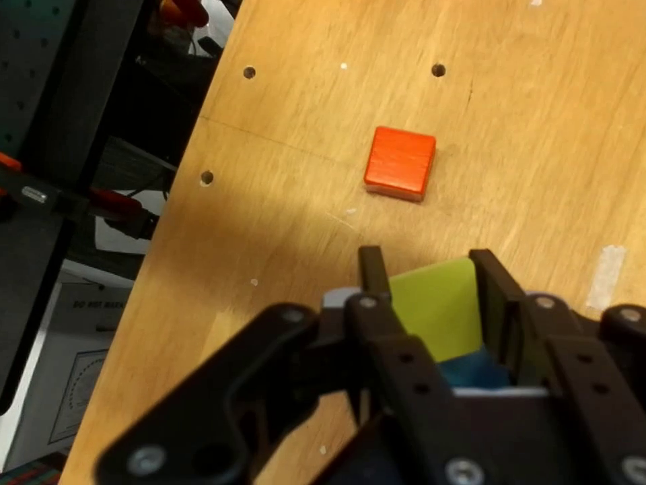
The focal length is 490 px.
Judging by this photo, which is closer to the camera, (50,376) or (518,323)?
(518,323)

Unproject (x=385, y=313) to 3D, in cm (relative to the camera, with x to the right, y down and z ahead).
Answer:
(1.5, 1.7, 12.0)

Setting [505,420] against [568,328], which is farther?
[568,328]

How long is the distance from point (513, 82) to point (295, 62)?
148 millimetres

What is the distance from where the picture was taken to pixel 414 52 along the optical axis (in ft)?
1.080

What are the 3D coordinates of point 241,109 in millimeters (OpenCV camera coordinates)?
(-57, -94, 352)

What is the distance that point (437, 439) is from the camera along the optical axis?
0.236ft

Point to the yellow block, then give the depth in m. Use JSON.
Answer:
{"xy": [439, 312], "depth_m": 0.154}

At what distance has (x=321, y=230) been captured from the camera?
12.95 inches

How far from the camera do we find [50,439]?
3.274 feet

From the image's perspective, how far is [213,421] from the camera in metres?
0.086

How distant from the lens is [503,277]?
5.58 inches

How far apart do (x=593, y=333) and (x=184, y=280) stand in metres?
0.281

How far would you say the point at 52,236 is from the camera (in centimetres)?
38.5

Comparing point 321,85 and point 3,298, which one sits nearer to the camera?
point 321,85

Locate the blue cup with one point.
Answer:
(476, 369)

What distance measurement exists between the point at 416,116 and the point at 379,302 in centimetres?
22.6

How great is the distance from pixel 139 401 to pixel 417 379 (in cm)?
30.8

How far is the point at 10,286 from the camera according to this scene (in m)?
0.390
